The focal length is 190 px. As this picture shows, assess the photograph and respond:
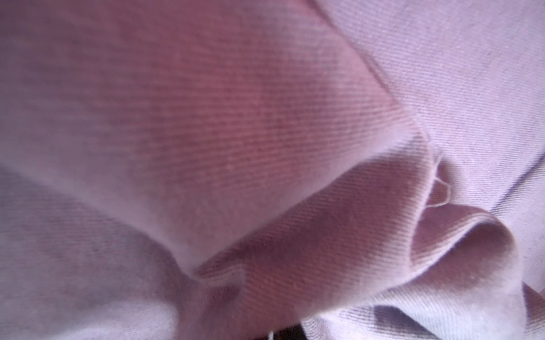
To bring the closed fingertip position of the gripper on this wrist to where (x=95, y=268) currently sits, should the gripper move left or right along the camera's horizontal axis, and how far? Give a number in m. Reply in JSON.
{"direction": "left", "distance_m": 0.062}

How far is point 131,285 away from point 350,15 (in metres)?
0.12

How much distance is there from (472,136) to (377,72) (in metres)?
0.07

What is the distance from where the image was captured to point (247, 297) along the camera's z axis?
0.223ft

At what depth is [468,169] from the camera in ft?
0.31

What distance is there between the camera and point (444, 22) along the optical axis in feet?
0.22

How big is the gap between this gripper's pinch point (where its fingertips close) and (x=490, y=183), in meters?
0.13

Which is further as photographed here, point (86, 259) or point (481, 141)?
point (481, 141)

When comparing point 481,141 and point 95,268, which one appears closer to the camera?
point 95,268

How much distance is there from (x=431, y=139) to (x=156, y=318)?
0.14 meters

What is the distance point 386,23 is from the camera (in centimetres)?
6.3

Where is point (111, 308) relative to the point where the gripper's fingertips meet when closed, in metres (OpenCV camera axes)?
(-0.061, 0.000, -0.020)

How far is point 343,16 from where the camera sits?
0.06 meters

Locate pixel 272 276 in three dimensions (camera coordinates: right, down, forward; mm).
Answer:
(1, 37, 70)

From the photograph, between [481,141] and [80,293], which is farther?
[481,141]

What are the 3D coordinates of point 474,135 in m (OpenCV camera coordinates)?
(0.097, -0.015, 0.090)

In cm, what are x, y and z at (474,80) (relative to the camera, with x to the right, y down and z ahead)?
(8.6, -3.5, 8.0)

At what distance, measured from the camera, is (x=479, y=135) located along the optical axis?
0.09 m

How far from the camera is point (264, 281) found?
2.75 inches

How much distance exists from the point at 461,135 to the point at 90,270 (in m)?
0.16

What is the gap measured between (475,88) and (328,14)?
0.244 ft

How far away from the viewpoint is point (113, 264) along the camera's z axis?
70 mm

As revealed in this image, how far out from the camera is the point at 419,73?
0.07 meters
